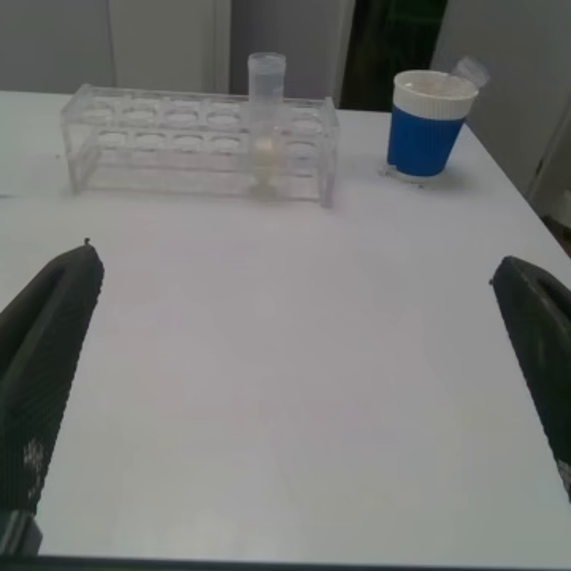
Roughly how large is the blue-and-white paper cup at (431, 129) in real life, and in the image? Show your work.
Actual size ≈ 10.0 cm
Endpoints: (428, 174), (437, 72)
Apparent size = √((437 - 428)² + (174 - 72)²) = 102 px
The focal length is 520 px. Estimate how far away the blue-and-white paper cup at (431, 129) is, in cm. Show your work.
Depth = focal length · actual size / apparent size = 520 · 10.0 / 102 = 51.0 cm
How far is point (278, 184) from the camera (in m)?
0.478
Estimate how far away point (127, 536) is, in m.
0.243
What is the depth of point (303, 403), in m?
0.306
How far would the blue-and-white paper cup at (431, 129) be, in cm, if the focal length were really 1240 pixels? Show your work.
Depth = focal length · actual size / apparent size = 1240 · 10.0 / 102 = 121.6 cm
